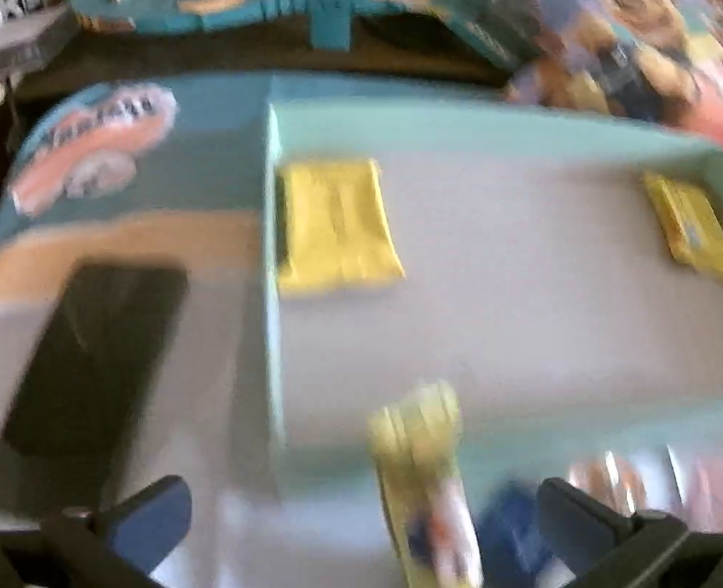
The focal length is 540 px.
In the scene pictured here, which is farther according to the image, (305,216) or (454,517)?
(305,216)

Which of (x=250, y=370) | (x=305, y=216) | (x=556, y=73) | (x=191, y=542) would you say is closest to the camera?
(x=191, y=542)

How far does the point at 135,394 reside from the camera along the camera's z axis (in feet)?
0.808

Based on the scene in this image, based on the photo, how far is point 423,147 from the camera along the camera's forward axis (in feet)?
1.195

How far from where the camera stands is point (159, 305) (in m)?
0.282

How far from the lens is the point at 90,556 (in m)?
0.072

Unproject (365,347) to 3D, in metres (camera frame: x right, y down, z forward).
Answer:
(0.002, 0.027, 0.281)

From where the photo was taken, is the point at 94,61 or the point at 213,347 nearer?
the point at 213,347

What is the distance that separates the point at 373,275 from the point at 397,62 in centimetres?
28.8

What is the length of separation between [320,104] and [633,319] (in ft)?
0.788

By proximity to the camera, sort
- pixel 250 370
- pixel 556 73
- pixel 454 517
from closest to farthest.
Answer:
pixel 454 517 → pixel 250 370 → pixel 556 73

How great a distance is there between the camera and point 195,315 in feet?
0.941

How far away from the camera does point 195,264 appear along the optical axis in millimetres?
309

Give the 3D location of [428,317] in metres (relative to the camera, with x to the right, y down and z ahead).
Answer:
(0.037, 0.013, 0.296)

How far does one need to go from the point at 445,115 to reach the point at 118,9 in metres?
0.330

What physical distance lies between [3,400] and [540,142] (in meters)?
0.387

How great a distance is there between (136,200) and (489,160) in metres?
0.249

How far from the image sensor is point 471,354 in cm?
28.3

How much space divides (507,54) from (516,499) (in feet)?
1.371

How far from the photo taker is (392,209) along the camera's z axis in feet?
1.142

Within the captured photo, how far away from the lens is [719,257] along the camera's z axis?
1.102ft

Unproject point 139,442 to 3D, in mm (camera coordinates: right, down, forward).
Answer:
(-107, 70, 237)

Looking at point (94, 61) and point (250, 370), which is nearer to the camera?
point (250, 370)
